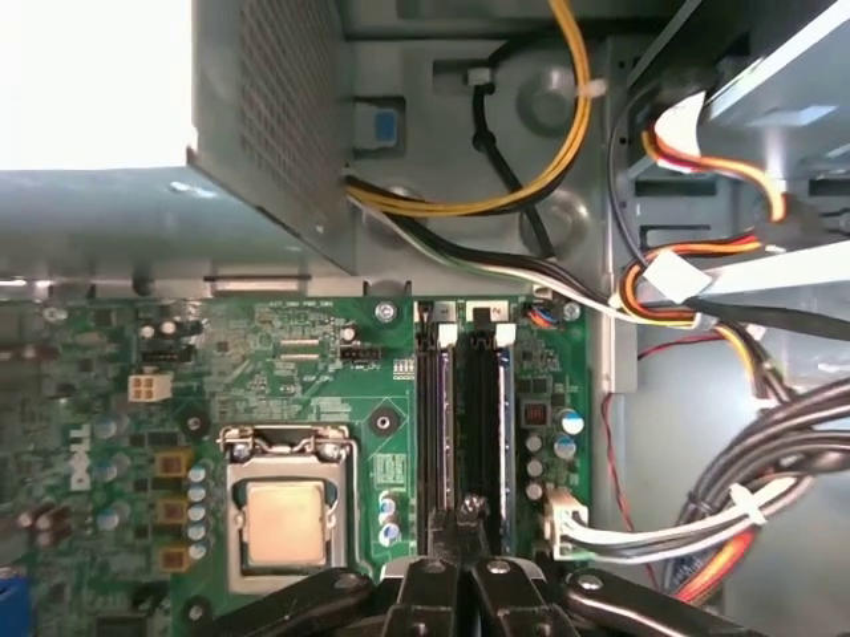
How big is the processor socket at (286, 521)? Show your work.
Physical size ≈ 3.4 cm
Edge pixels: (286, 481), (286, 568)
Size in the image = 568 − 481 = 87 px
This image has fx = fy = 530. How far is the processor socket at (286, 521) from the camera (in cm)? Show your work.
Distance from the camera = focal length × physical size ÷ size in the image = 530 × 3.4 ÷ 87 = 20.7 cm
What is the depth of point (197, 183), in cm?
7.5
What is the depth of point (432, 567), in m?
0.105
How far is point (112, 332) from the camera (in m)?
0.208
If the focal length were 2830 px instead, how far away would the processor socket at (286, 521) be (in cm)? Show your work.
Distance from the camera = focal length × physical size ÷ size in the image = 2830 × 3.4 ÷ 87 = 110.6 cm
